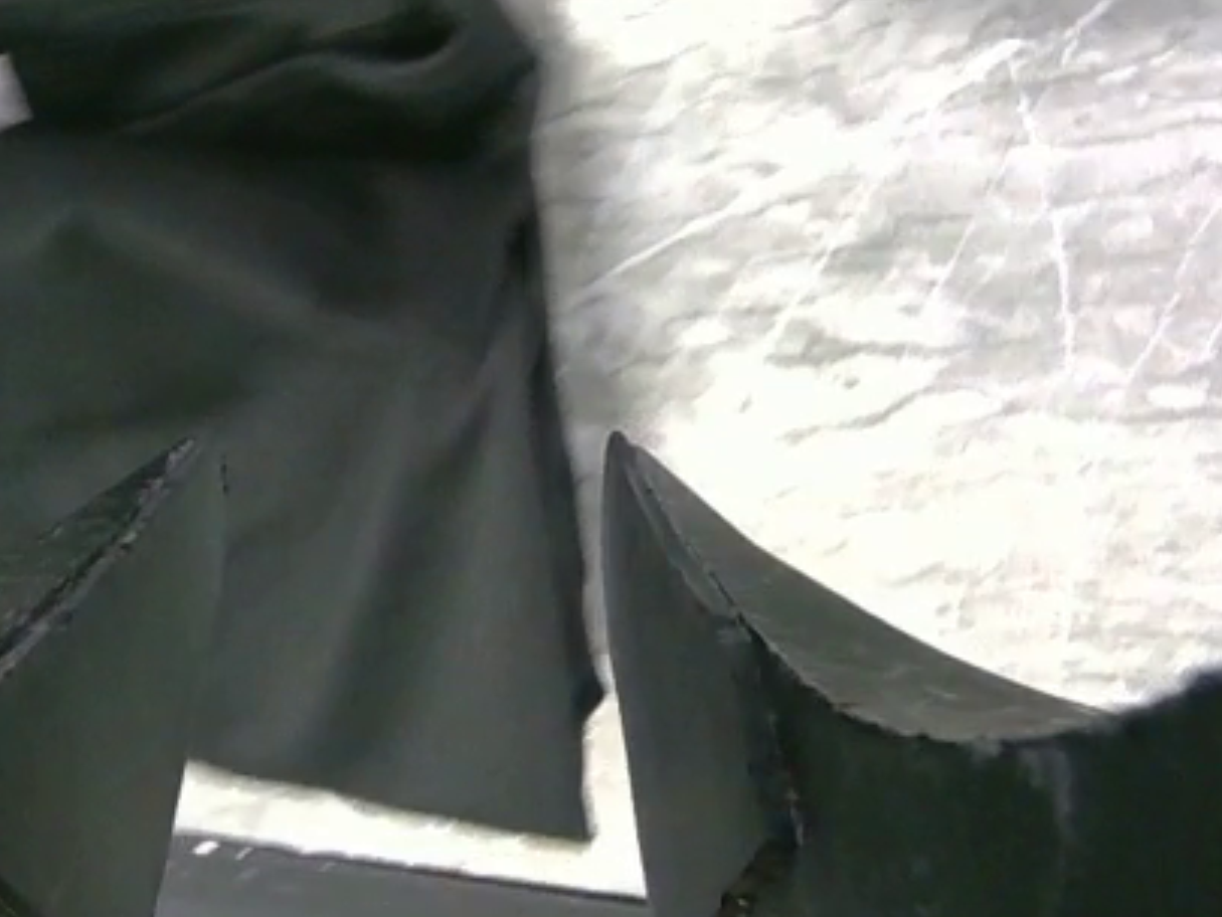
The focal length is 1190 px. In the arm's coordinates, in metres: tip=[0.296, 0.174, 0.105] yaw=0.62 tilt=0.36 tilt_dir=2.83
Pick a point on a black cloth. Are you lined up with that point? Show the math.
Black cloth: pixel (254, 224)
Going straight down, the gripper lands at: (530, 168)
Error right in the picture: about -0.046 m
Error up in the picture: about -0.005 m
Picture right, in the arm's axes = (cos(yaw), sin(yaw)) = (cos(0.62), sin(0.62)) = (0.814, 0.581)
Picture up, in the arm's axes = (-sin(yaw), cos(yaw)) = (-0.581, 0.814)
Move = error right * picture right + error up * picture up = -0.046 * (0.814, 0.581) + (-0.005) * (-0.581, 0.814) = (-0.035, -0.031) m
Goal = tip + move = (0.296, 0.174) + (-0.035, -0.031) = (0.261, 0.143) m
Length of the move = sqrt((-0.035)^2 + (-0.031)^2) = 0.047 m
Lined up (within 0.02 m)? 0.047 >= 0.02, so no
